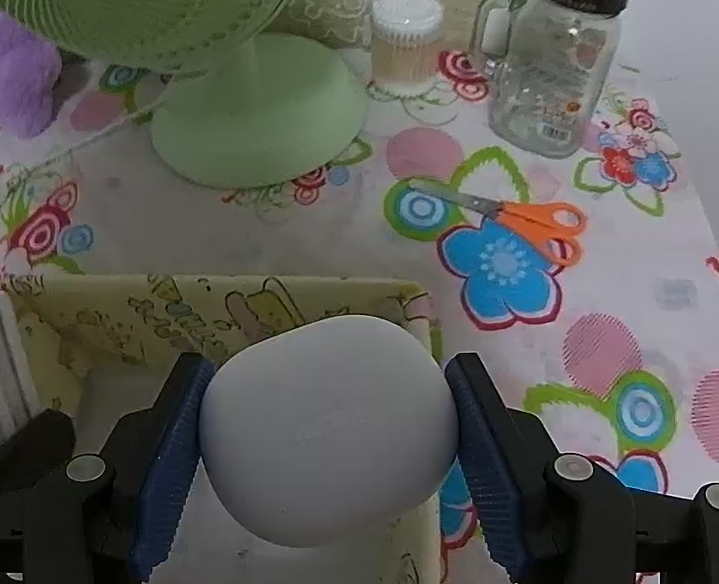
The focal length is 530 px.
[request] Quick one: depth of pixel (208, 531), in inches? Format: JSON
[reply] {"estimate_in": 9.5}
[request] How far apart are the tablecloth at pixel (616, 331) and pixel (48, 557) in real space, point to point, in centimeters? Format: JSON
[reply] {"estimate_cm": 31.8}
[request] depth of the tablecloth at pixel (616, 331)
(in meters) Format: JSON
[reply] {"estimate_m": 0.302}
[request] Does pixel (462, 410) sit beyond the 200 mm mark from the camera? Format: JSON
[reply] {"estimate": false}
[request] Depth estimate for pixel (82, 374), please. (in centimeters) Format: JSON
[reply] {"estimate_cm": 26.5}
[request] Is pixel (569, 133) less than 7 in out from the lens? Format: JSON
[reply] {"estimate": false}
